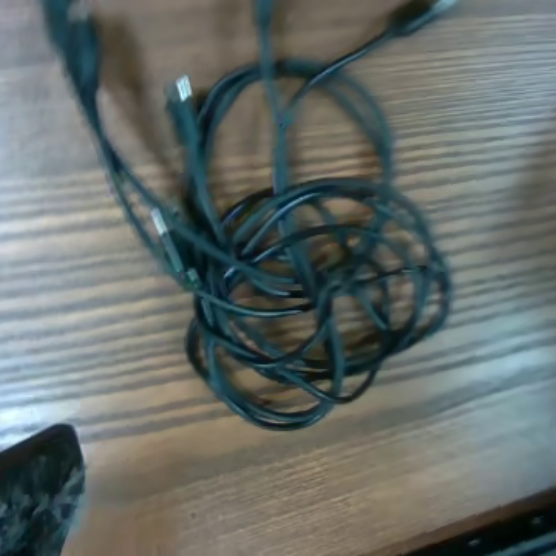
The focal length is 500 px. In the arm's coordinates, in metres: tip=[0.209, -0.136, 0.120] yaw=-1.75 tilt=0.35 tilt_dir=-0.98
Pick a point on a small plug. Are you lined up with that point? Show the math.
Small plug: at (405, 22)
Where the gripper would land: (252, 301)
Error right in the image ≈ 0.069 m
Error up in the image ≈ 0.115 m
Image right, in the arm's axes = (cos(yaw), sin(yaw)) = (cos(-1.75), sin(-1.75)) = (-0.178, -0.984)
Image up, in the arm's axes = (-sin(yaw), cos(yaw)) = (0.984, -0.178)
Move = error right · image right + error up · image up = 0.069 · (-0.178, -0.984) + 0.115 · (0.984, -0.178) = (0.101, -0.088) m
New position = tip + move = (0.209, -0.136) + (0.101, -0.088) = (0.310, -0.224) m
Distance to move = √(0.101² + (-0.088)²) = 0.134 m
Lined up (within 0.02 m)? 0.134 ≥ 0.02, so no
